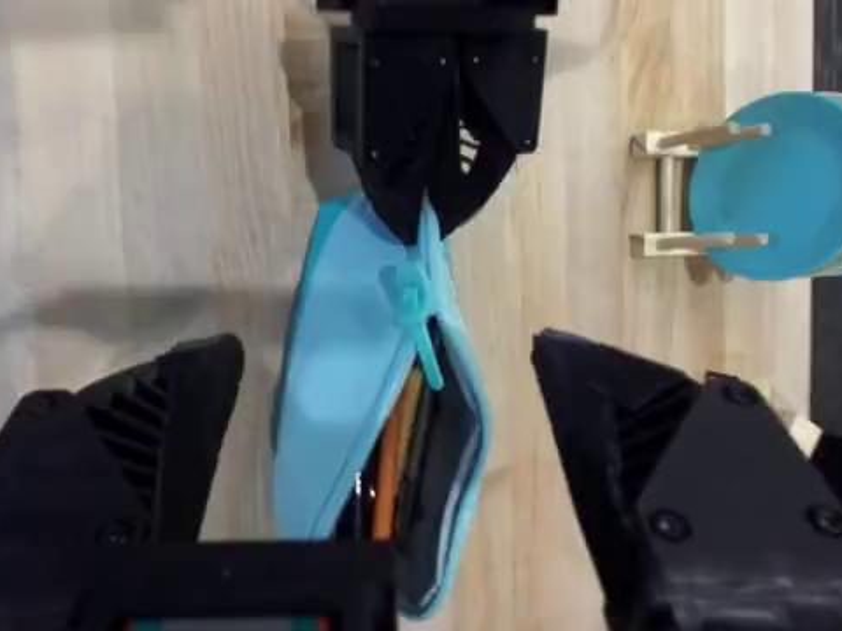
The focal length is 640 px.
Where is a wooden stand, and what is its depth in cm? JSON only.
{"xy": [665, 148], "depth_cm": 42.4}
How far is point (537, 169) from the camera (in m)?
0.42
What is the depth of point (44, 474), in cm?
12.0
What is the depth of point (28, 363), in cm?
32.7
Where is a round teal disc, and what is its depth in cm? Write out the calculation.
Position in the image: (786, 184)
Edges: (784, 93), (784, 279)
Span in pixels = 279 - 93 = 186 px
Physical span ≈ 11.3 cm
Distance = focal length * physical span / span in pixels = 640 * 11.3 / 186 = 38.9 cm
